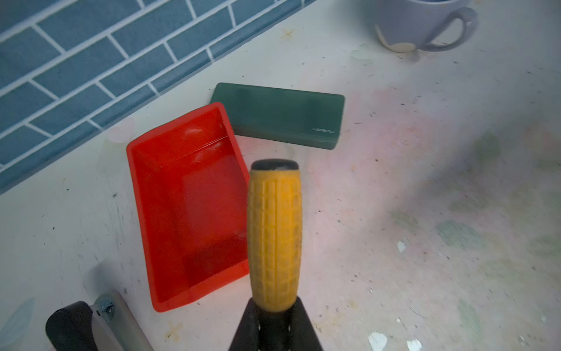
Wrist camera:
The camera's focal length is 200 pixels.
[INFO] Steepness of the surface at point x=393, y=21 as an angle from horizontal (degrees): 84°
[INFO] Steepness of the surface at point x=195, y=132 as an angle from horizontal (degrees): 85°
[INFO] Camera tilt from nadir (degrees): 22°
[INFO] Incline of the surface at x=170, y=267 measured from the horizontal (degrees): 90°
